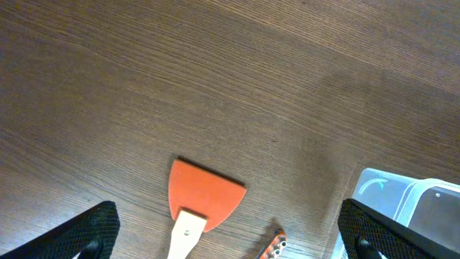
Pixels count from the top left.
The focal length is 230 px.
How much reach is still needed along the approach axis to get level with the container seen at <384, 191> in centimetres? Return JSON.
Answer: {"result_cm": 16.5}
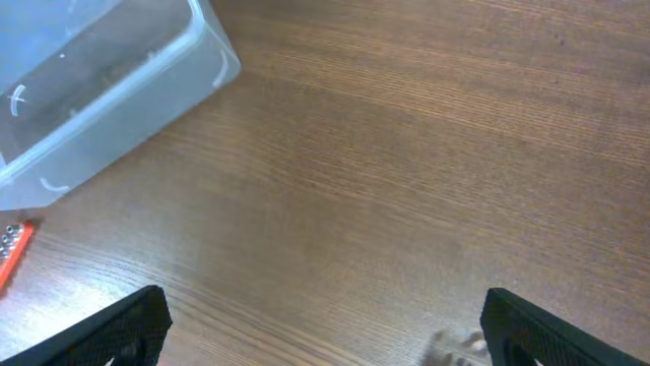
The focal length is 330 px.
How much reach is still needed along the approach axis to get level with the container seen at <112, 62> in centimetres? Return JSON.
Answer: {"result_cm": 33.5}
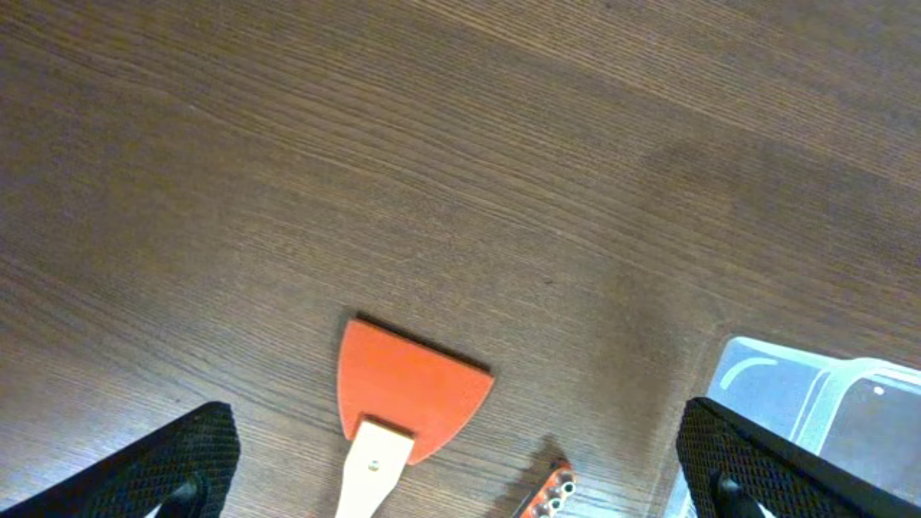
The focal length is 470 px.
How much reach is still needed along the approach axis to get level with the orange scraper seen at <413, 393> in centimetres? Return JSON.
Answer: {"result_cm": 15.5}
